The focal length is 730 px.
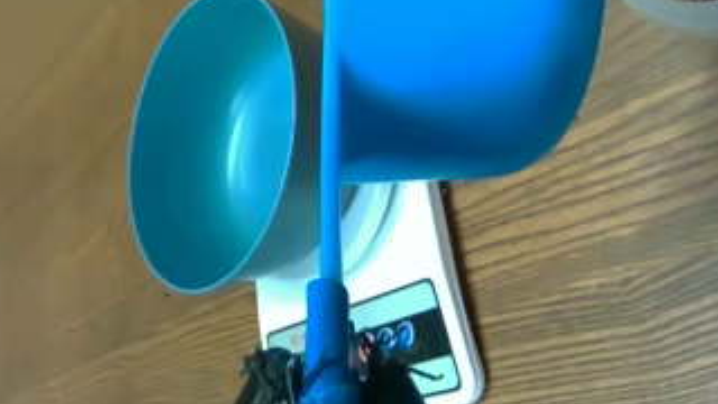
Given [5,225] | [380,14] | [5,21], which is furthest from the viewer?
[5,225]

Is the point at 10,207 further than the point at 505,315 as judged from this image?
Yes

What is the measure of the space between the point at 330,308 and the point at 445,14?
0.149 feet

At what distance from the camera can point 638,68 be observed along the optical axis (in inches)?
12.74

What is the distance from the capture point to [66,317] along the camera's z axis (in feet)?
2.399

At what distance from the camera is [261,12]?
0.390m

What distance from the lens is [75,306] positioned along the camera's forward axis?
0.718 meters

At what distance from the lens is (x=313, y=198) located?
34.8cm

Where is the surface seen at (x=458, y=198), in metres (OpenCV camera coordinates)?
(0.053, -0.003, 0.391)

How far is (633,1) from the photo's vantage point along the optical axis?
251 millimetres

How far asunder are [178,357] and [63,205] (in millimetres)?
291

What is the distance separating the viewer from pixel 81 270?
72.1cm

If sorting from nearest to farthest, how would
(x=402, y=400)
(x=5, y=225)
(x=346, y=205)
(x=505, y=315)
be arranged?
(x=402, y=400)
(x=505, y=315)
(x=346, y=205)
(x=5, y=225)

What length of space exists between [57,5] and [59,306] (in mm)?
315

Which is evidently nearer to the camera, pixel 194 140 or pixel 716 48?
pixel 716 48

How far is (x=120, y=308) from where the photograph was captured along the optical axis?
652mm

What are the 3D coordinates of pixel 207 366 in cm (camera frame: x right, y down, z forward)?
(-11.0, 11.8, 54.2)

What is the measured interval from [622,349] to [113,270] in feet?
1.600

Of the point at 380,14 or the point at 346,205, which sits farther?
the point at 346,205

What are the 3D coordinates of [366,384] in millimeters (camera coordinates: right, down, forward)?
(1, 20, 83)

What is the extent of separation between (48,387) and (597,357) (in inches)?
23.41

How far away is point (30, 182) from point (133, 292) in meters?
0.308

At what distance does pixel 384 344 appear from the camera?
15.41 inches
